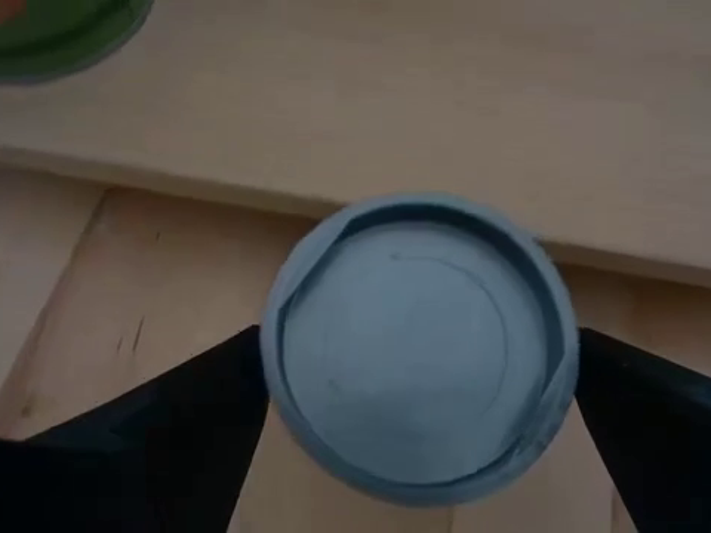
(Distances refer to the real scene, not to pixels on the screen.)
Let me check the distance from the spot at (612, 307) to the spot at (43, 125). 18 cm.
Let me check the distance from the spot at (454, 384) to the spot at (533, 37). 11 cm.
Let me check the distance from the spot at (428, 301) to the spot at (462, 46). 9 cm.
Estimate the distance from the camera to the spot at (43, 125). 13 cm.
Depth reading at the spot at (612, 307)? 16 cm.
